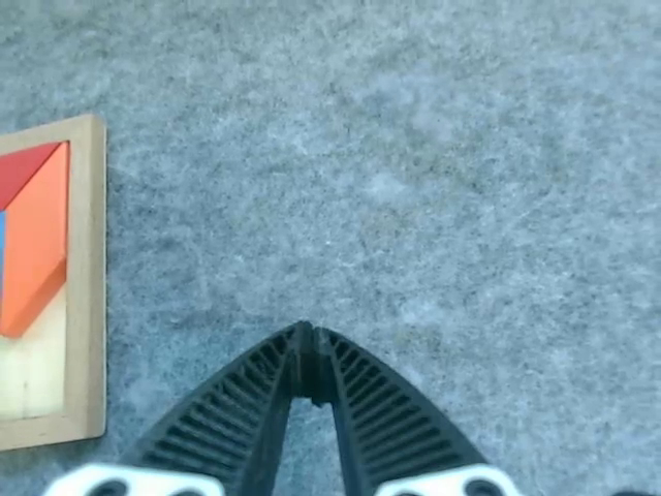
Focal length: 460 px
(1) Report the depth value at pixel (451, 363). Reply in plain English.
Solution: The distance between the lens and pixel (451, 363) is 0.139 m.
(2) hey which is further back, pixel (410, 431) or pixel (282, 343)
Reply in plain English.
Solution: Of pixel (410, 431) and pixel (282, 343), the one with the larger depth is pixel (282, 343).
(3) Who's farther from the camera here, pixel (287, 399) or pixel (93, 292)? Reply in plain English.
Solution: Between pixel (287, 399) and pixel (93, 292), the more distant from the lens is pixel (93, 292).
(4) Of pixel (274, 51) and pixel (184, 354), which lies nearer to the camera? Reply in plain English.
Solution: Of the two, pixel (274, 51) and pixel (184, 354), the one nearest the camera is pixel (184, 354).
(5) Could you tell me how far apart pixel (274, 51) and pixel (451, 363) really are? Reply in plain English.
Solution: Taking depth into account, pixel (274, 51) and pixel (451, 363) are 0.134 m apart.
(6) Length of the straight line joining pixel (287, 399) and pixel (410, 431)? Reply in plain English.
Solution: The estimated distance from pixel (410, 431) to pixel (287, 399) is 0.034 m.
